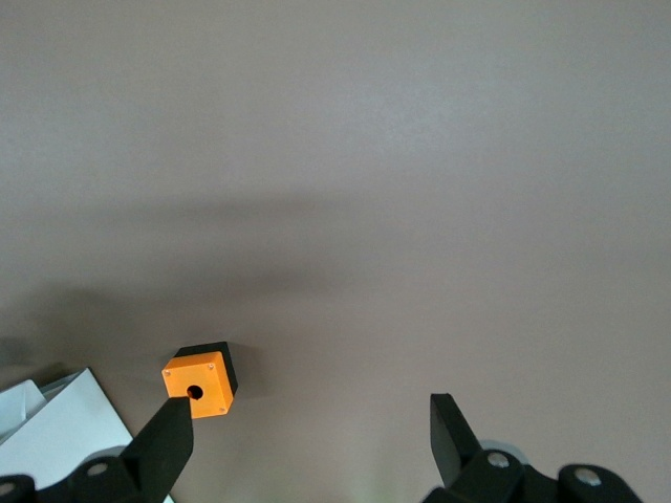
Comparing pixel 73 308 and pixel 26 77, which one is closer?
pixel 26 77

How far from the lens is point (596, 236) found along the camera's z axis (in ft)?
1.781

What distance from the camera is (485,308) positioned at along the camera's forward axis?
0.569 metres

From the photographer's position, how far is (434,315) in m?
0.572

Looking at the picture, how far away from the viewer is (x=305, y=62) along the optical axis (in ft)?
1.613

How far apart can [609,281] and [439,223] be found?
25.5 centimetres

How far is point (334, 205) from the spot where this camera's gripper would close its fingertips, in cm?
39.1

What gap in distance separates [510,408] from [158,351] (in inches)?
20.83

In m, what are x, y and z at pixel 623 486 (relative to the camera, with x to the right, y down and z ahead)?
(0.066, 0.054, 0.093)

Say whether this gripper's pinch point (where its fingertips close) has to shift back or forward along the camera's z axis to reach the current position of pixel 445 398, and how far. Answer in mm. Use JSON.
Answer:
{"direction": "back", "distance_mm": 22}

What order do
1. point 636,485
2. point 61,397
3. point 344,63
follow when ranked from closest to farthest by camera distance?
point 344,63, point 61,397, point 636,485

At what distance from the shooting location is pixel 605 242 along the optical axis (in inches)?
21.46

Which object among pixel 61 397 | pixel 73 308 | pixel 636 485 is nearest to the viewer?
pixel 61 397

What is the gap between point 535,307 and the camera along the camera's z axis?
568 millimetres

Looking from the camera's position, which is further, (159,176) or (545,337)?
(545,337)

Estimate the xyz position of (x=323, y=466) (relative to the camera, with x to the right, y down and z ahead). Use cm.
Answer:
(-2.3, 33.8, 63.7)

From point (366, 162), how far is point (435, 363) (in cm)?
30.4

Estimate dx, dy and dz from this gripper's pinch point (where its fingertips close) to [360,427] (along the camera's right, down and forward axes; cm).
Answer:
(4.5, 20.6, 45.5)

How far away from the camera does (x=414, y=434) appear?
0.621m

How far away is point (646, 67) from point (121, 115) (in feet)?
2.140

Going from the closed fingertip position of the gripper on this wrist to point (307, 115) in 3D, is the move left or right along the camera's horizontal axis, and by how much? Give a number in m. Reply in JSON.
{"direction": "left", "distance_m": 0.027}

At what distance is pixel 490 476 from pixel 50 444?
22.65 inches

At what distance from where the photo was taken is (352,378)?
1.962 feet

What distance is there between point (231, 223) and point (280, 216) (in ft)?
0.219

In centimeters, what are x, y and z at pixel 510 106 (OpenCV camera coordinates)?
(21.5, -18.3, 50.3)

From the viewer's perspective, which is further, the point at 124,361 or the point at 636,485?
the point at 636,485

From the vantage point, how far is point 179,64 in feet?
1.616
